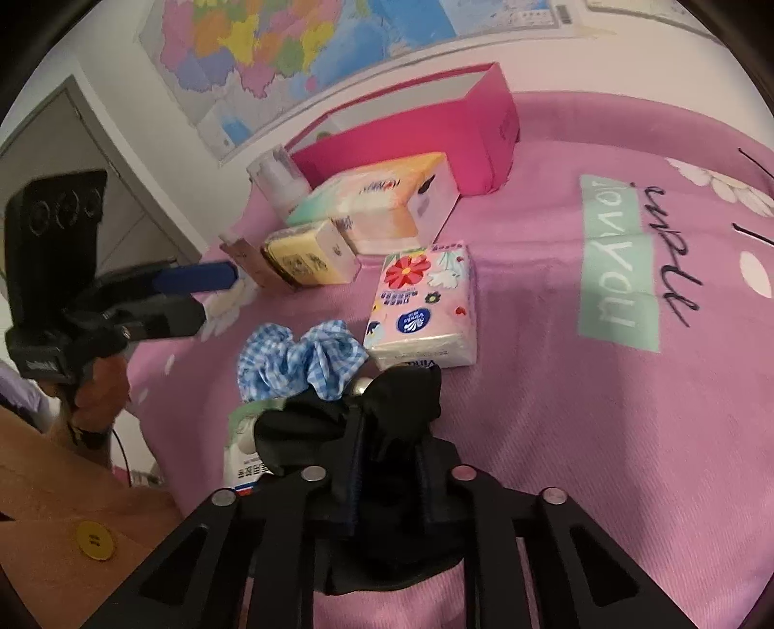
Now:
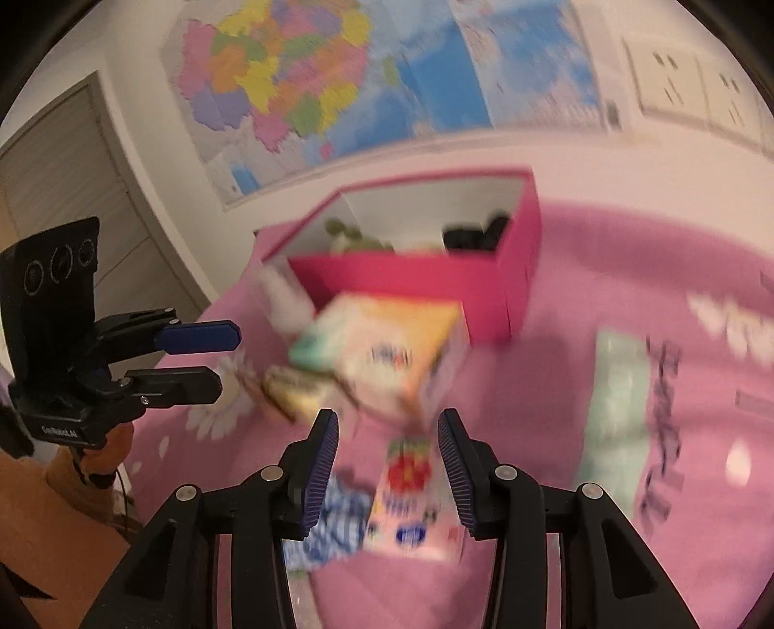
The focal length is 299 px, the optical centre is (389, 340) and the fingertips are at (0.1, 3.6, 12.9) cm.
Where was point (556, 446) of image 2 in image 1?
[557, 240]
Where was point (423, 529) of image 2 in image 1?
[426, 308]
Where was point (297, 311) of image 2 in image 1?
[294, 185]
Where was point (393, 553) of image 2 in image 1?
[396, 343]
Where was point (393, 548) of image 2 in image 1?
[396, 335]
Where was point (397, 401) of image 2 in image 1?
[389, 217]
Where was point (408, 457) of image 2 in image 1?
[404, 259]
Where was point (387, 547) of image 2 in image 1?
[389, 338]
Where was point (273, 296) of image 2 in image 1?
[271, 175]
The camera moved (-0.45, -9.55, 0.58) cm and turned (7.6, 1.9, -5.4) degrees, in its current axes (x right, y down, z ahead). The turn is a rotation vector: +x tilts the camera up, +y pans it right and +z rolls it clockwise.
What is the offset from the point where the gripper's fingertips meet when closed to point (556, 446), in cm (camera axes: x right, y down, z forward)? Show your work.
Same point in image 1: (557, 240)
Lens distortion: too large to triangulate
Depth ≈ 16.3 cm
Right of the camera ≈ 10.8 cm
Down from the camera ≈ 6.9 cm
Offset = (right, down, depth) - fingertips = (10.8, 6.9, 16.3) - (0.1, 3.6, 12.9) = (10.7, 3.3, 3.4) cm
Between the fingers? no
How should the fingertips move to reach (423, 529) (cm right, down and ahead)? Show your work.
Same point in image 1: (426, 308)
Lens distortion: too large to triangulate
Depth ≈ 13.7 cm
Right of the camera ≈ 1.8 cm
Down from the camera ≈ 10.1 cm
Offset = (right, down, depth) - fingertips = (1.8, 10.1, 13.7) - (0.1, 3.6, 12.9) = (1.7, 6.5, 0.8) cm
Between the fingers? no
